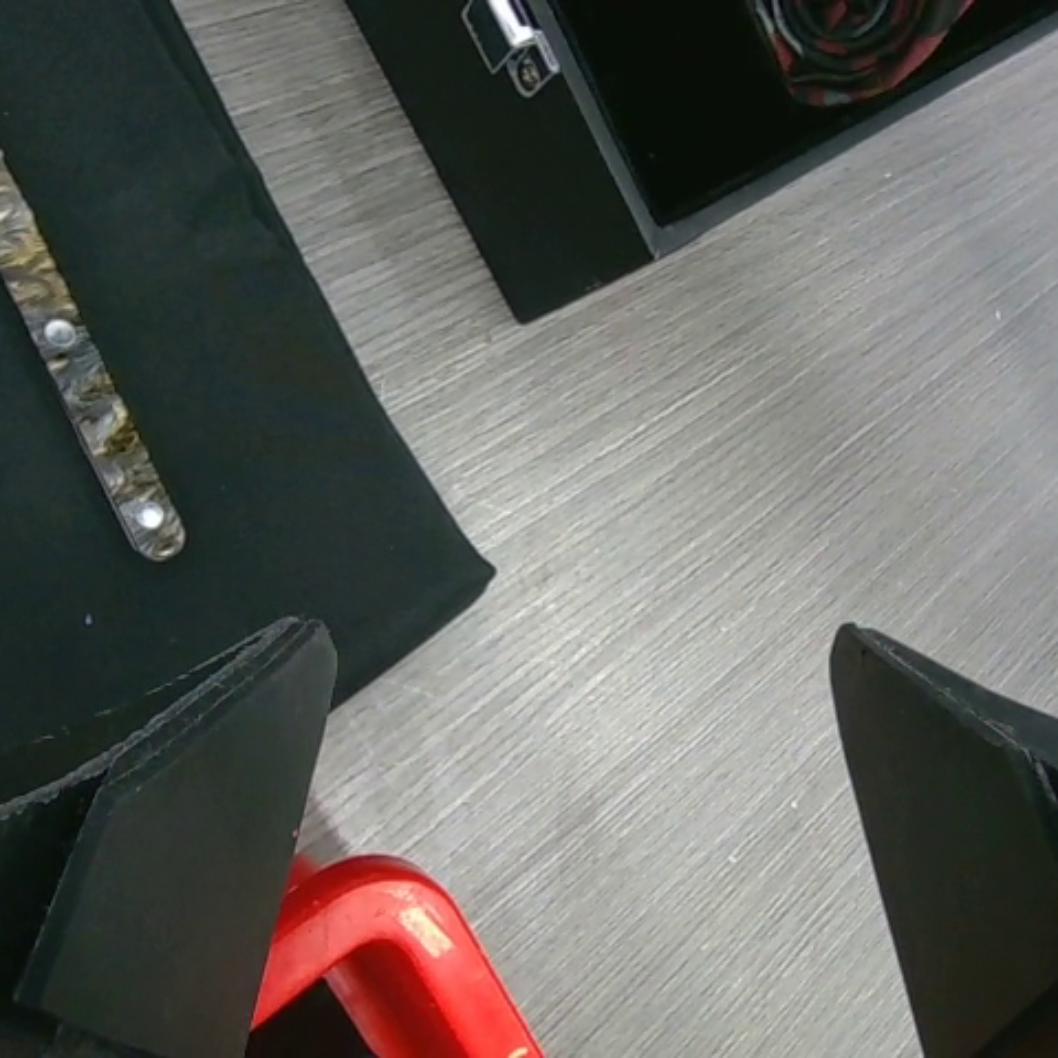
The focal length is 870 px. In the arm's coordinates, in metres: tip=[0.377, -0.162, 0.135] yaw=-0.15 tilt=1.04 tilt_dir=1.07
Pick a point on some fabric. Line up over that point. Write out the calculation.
Fabric: pixel (845, 54)
Spot straight below the gripper: (394, 621)
Gap right in the image: about 0.118 m
Gap up in the image: about 0.170 m
Image right, in the arm's axes = (cos(yaw), sin(yaw)) = (cos(-0.15), sin(-0.15)) = (0.989, -0.149)
Image up, in the arm's axes = (-sin(yaw), cos(yaw)) = (0.149, 0.989)
Move = gap right * image right + gap up * image up = 0.118 * (0.989, -0.149) + 0.170 * (0.149, 0.989) = (0.142, 0.151) m
Goal = tip + move = (0.377, -0.162) + (0.142, 0.151) = (0.519, -0.011) m
Length of the move = sqrt(0.142^2 + 0.151^2) = 0.207 m
Lined up already (within 0.02 m)? 0.207 >= 0.02, so no
